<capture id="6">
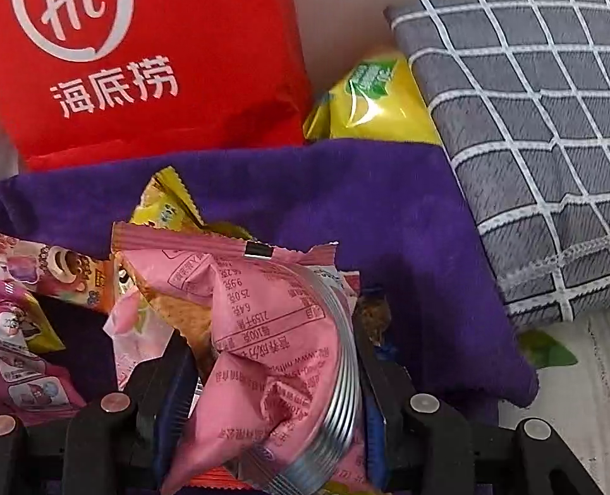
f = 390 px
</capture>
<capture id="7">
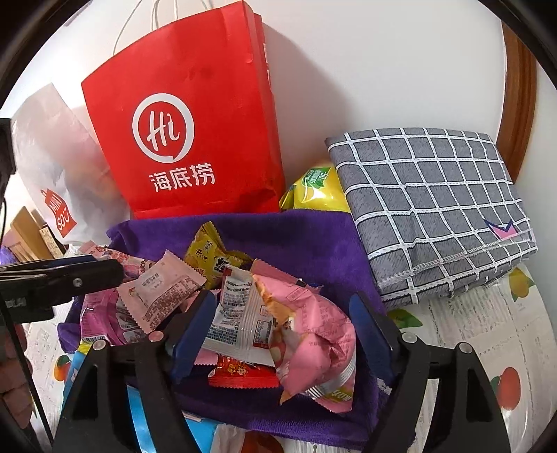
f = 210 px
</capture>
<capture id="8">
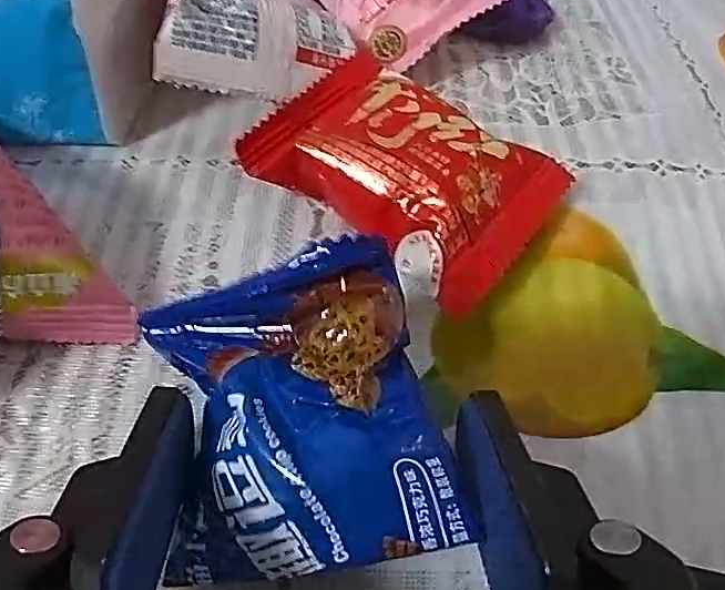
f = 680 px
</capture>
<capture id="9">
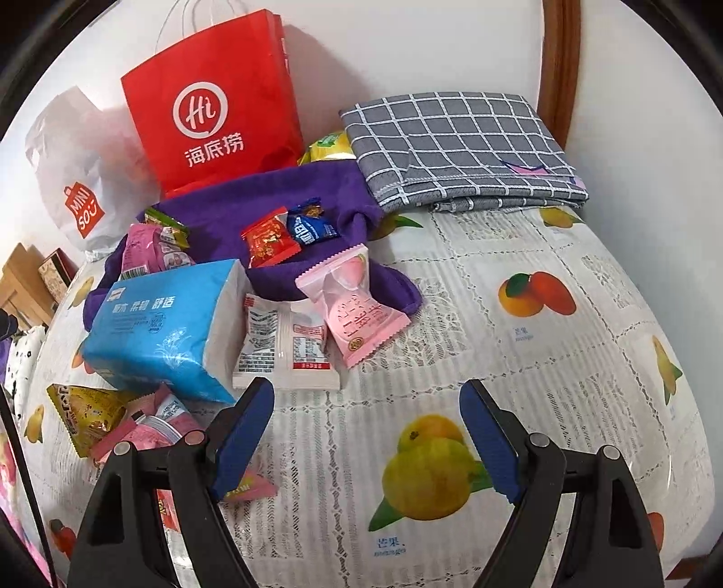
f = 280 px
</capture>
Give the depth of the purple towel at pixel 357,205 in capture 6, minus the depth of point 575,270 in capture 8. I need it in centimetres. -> 5.6 cm
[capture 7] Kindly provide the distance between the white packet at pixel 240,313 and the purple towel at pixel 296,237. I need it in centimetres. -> 11.5 cm
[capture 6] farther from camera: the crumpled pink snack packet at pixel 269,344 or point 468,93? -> point 468,93
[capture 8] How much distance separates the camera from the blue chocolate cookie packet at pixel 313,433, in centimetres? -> 10.3 cm
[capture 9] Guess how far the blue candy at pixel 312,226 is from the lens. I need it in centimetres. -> 26.2 cm
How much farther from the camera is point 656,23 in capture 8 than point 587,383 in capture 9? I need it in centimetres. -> 7.3 cm
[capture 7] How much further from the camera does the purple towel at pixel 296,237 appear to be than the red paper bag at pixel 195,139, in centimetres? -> 4.4 cm
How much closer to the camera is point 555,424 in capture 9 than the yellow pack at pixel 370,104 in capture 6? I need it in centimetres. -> 8.7 cm
